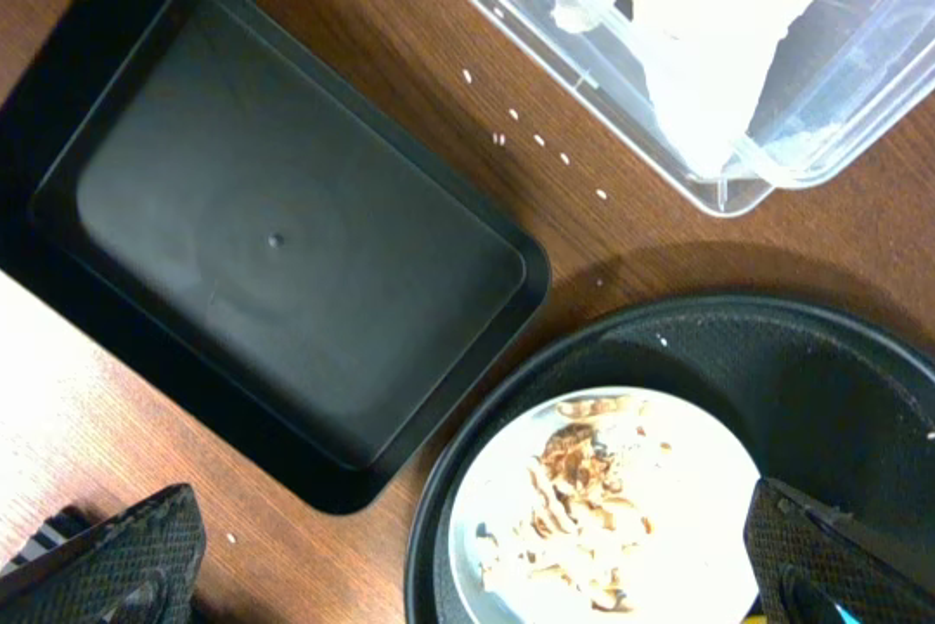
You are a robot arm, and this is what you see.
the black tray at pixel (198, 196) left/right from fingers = 16.2 cm left
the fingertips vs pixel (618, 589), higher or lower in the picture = higher
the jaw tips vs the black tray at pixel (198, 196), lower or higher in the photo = lower
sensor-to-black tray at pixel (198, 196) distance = 32.3 cm
